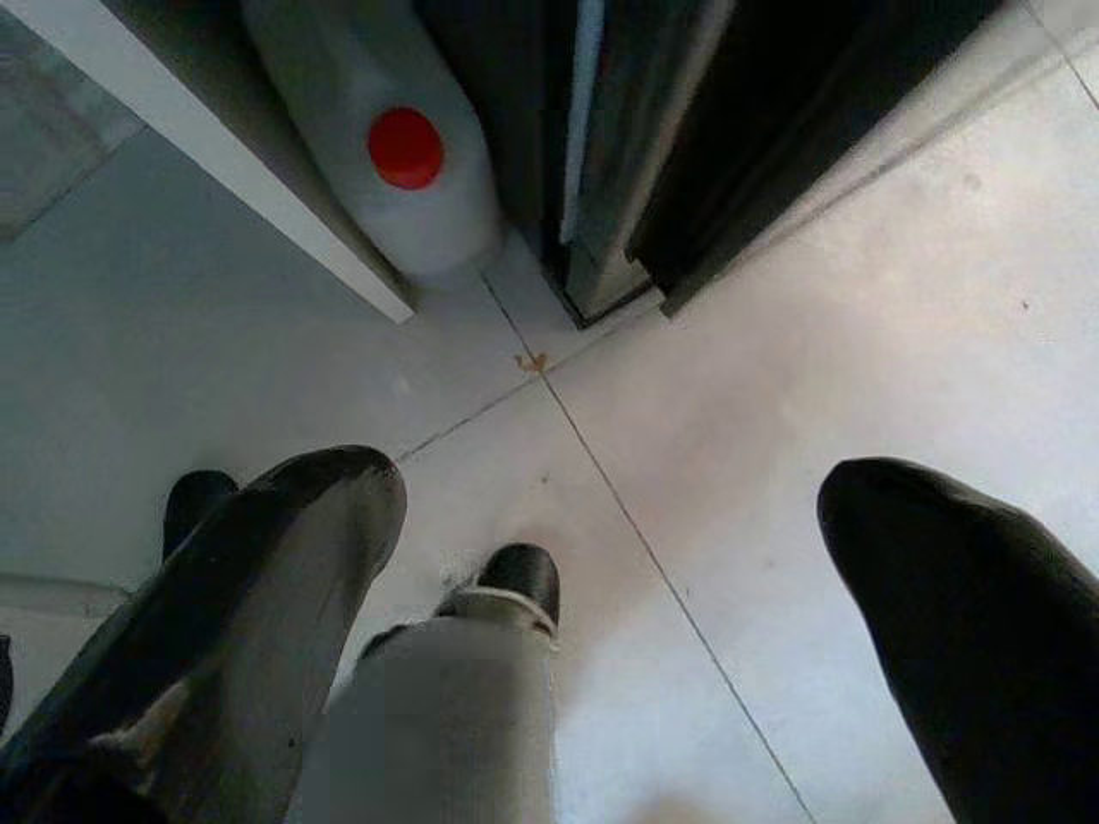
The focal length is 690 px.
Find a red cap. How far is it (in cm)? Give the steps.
Location: (402, 141)
Edges: (374, 164), (437, 133)
Apparent size = sqrt((437 - 374)^2 + (164 - 133)^2) = 70 px
Actual size ≈ 4.0 cm
Distance = focal length * actual size / apparent size = 690 * 4.0 / 70 = 39.4 cm
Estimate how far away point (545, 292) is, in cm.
61.5
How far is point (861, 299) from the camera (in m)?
0.621
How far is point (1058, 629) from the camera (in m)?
0.062
